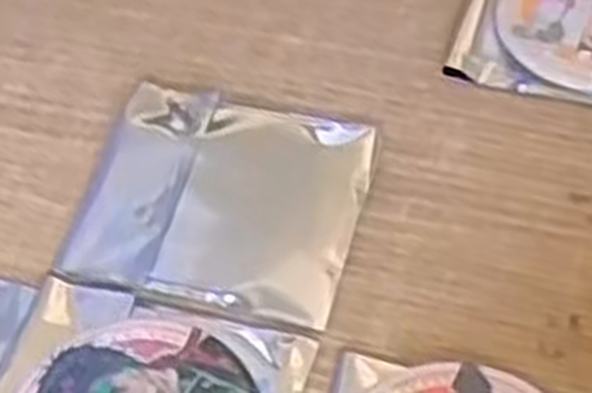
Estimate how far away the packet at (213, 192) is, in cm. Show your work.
Edge pixels: (93, 173), (354, 232)
Physical size ≈ 7.6 cm
Size in the image = √((354 − 93)² + (232 − 173)²) = 268 px
Focal length ≈ 1200 px
Depth = focal length × physical size / size in the image = 1200 × 7.6 / 268 = 34.0 cm
